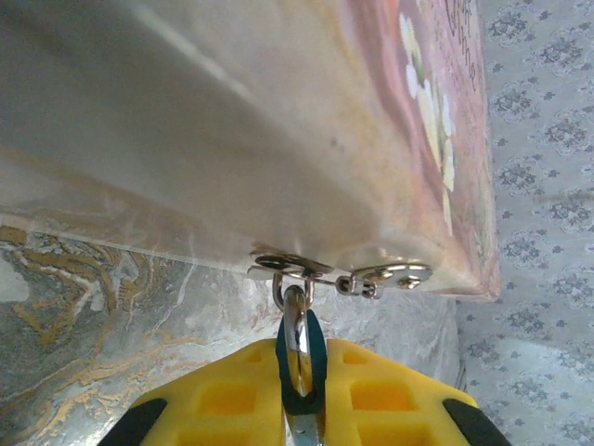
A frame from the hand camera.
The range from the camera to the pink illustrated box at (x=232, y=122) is 3.5 centimeters.
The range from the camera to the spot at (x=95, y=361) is 9.5 centimeters.
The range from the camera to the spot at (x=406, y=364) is 33.6 centimeters.
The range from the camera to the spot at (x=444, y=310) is 49.5 centimeters.
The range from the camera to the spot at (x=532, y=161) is 55.8 centimeters.
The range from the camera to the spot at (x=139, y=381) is 10.5 centimeters.
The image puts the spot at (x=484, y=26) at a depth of 57.1 centimeters.
